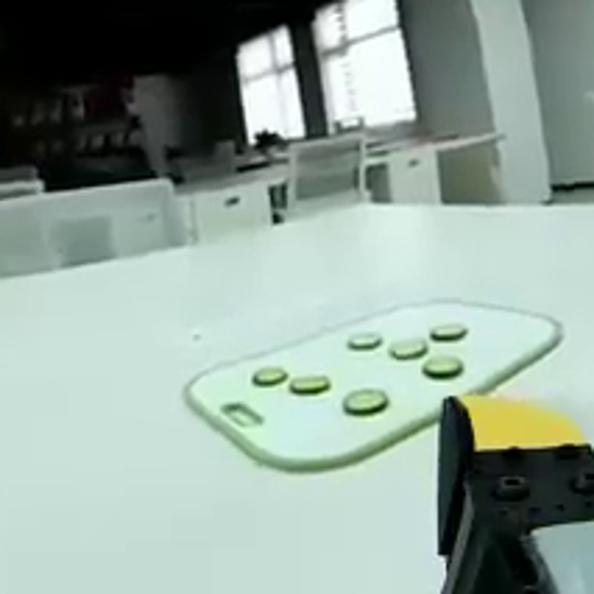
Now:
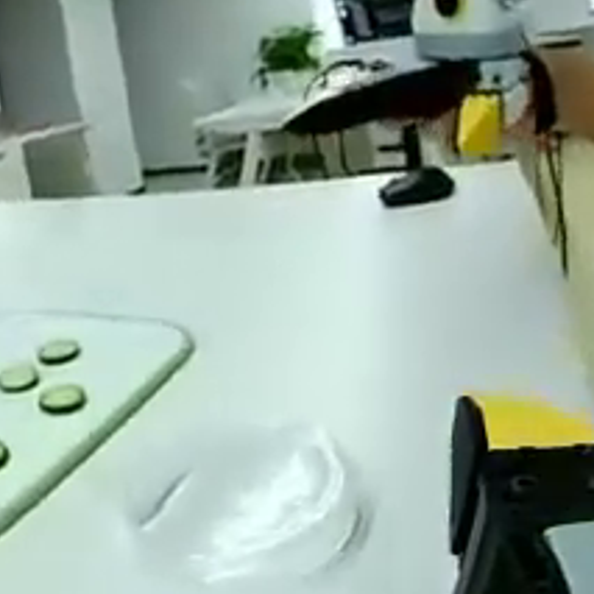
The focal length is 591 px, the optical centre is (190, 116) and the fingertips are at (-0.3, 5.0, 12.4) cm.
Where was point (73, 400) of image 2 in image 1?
[452, 368]
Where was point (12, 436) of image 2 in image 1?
[394, 390]
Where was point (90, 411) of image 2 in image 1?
[465, 378]
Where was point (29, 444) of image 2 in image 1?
[407, 397]
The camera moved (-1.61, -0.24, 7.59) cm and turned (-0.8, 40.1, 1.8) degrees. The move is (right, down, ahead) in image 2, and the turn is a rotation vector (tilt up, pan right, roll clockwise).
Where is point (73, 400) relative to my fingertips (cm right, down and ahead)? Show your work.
Same point in image 1: (452, 368)
Lens distortion: large, but it has little effect on this depth
Without the rotation = (452, 368) rotated by (0.8, -40.1, -1.8) degrees = (26, 344)
Parallax in y = 344 - 400 = -56 px
Pixels from centre = 344 - 116 = 228 px
Depth = (focal length × move down - pixels from centre × move ahead) / parallax = (591 × (-0.24) - 228 × 7.59) / (-56) = (-141.84 - 1730.52) / (-56) = -1872.36 / (-56) = 33.4 cm
Right of the camera ≈ -7.3 cm
Down from the camera ≈ 17.7 cm
From the fingertips = (right, down, depth) - fingertips = (-7.3, 17.7, 33.4) - (-0.3, 5.0, 12.4) = (-7.0, 12.7, 21.0) cm
Between the fingers? no
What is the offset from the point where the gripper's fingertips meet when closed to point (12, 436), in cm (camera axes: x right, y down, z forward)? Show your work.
Same point in image 1: (394, 390)
Lens distortion: too large to triangulate
Estimated depth ≈ 30.4 cm
Right of the camera ≈ -10.6 cm
Down from the camera ≈ 19.1 cm
From the fingertips = (right, down, depth) - fingertips = (-10.6, 19.1, 30.4) - (-0.3, 5.0, 12.4) = (-10.3, 14.1, 18.0) cm
Between the fingers? no
